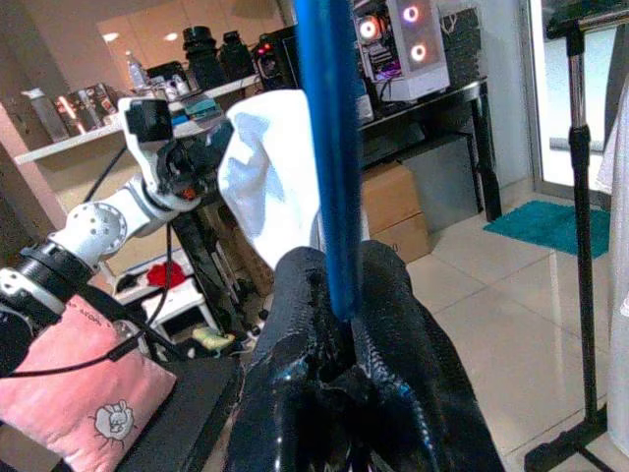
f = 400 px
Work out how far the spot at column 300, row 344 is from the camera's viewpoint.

Around 62 mm

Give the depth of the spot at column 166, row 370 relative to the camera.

Around 974 mm

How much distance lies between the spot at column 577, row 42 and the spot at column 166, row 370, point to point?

Around 1092 mm

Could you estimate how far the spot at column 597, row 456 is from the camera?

Around 905 mm

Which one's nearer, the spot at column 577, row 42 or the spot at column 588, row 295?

The spot at column 577, row 42

